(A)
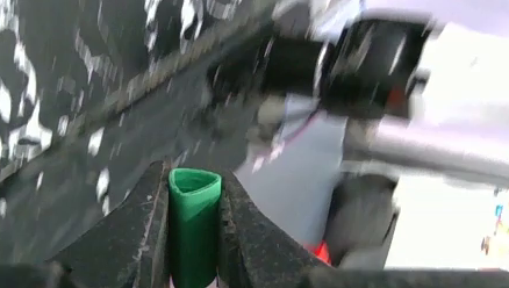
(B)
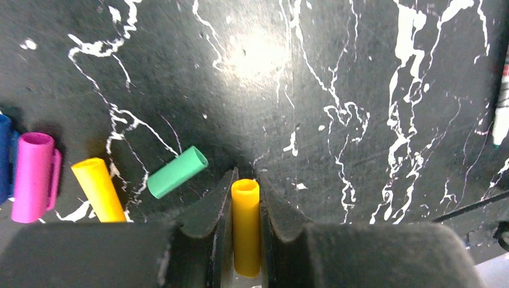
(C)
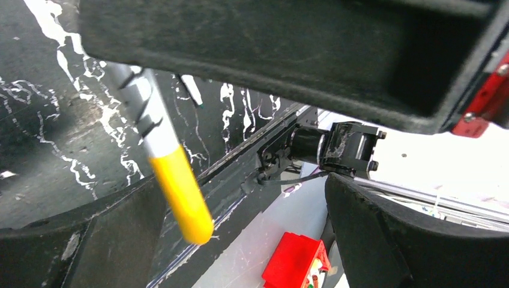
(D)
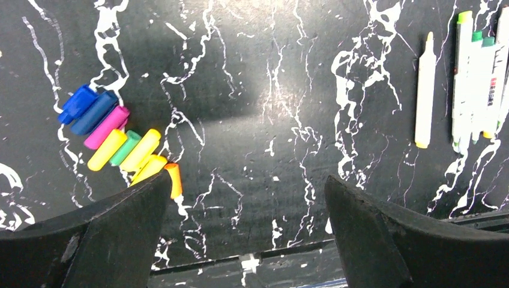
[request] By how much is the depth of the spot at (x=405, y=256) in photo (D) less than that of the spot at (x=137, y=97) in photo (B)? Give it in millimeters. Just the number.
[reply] 42
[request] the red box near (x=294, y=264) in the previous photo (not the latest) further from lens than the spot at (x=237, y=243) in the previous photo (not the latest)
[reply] yes
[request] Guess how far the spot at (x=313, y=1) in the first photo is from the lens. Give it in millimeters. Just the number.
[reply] 568
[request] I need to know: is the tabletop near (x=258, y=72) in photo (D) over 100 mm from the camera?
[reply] yes
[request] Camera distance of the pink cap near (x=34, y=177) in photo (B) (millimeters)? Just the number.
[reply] 107
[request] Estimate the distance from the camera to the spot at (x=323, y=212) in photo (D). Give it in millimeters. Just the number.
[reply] 291
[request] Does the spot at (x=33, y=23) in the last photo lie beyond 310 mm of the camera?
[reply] no
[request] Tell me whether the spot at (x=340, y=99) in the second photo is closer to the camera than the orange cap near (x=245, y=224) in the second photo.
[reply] no
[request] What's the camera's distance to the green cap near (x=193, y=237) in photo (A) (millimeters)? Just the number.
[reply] 118
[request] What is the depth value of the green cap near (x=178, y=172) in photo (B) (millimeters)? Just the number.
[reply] 128
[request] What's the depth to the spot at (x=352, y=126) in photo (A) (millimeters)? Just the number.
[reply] 798
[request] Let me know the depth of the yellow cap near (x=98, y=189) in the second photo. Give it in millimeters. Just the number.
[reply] 117
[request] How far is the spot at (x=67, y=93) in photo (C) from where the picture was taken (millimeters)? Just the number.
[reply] 184
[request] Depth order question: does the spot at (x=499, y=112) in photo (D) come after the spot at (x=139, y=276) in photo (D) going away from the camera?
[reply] yes
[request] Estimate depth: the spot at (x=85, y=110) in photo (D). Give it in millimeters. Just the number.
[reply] 194
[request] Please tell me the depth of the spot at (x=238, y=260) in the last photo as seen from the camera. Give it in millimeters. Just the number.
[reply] 304
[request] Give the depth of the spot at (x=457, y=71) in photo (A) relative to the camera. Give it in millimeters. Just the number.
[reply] 385
